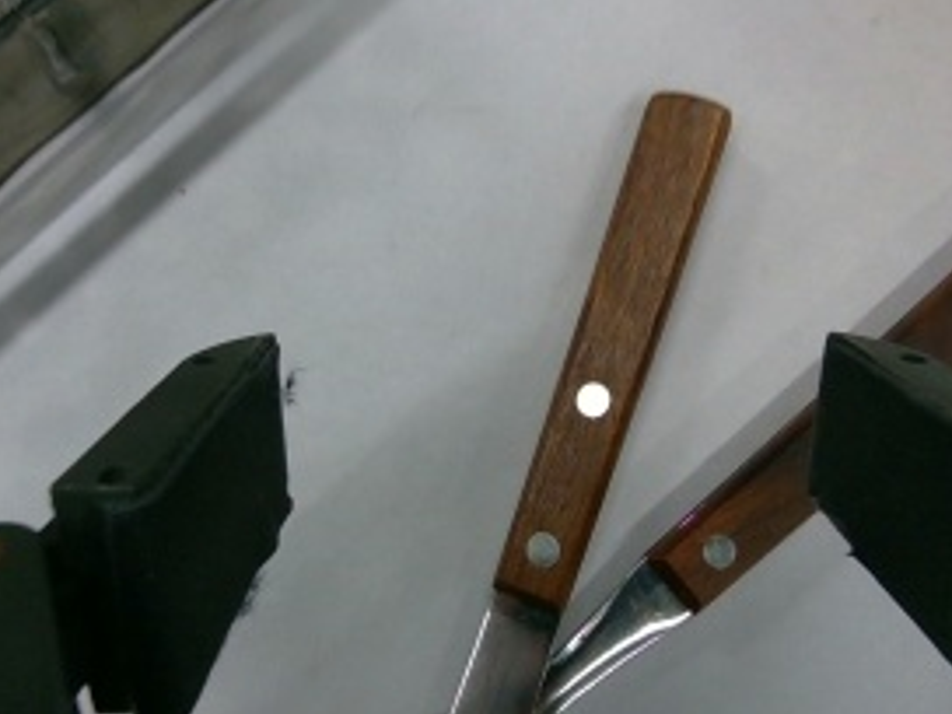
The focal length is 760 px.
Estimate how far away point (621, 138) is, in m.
0.152
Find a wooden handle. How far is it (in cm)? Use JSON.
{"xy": [684, 127], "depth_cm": 14.2}
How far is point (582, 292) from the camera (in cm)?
14.8
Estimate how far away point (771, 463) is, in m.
0.134
